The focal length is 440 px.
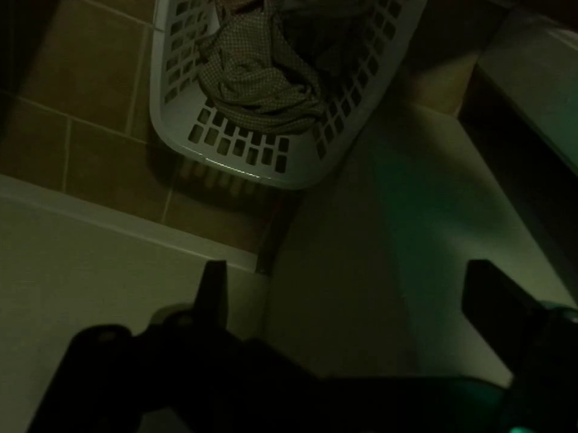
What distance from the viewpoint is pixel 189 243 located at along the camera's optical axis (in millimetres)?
918

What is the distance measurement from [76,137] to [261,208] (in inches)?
15.13

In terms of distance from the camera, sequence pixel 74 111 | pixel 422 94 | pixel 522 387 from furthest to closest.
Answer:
pixel 74 111, pixel 422 94, pixel 522 387

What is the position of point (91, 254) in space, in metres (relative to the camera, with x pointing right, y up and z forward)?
(-0.372, -0.072, 0.814)

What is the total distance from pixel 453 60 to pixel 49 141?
0.739 m

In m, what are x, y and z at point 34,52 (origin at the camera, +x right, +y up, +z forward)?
(-0.445, 0.288, 0.751)

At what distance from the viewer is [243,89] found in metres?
0.663

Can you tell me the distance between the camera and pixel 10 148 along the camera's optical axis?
856 mm

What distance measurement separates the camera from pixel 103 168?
86.8 centimetres

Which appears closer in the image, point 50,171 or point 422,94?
point 422,94

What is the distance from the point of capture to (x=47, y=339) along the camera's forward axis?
0.661 metres

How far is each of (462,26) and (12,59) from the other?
74.9cm

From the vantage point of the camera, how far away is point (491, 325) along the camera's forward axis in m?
0.145

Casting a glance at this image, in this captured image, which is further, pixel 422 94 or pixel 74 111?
pixel 74 111

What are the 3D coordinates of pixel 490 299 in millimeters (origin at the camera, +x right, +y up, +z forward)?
(65, -27, 146)

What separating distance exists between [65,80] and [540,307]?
2.766 ft

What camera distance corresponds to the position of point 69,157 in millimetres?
859

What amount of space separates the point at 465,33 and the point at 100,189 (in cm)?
72.1

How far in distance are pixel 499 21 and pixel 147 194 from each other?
683 mm

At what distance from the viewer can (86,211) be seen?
89.6 cm

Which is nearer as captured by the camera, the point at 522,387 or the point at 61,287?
the point at 522,387

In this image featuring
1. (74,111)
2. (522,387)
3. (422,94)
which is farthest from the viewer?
(74,111)

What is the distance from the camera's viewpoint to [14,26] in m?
0.728
